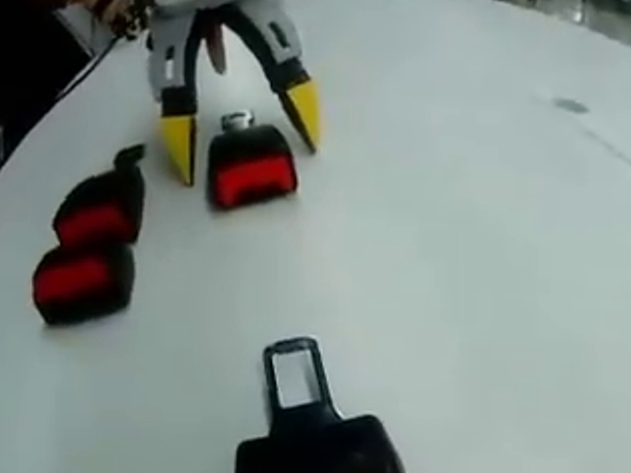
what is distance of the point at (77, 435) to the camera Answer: Approx. 13.4cm.
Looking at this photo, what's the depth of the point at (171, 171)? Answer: Approx. 30.2cm.
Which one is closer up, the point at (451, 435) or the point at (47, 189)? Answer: The point at (451, 435).
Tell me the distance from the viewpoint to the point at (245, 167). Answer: Approx. 23.5cm.
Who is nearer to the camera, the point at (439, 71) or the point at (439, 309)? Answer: The point at (439, 309).
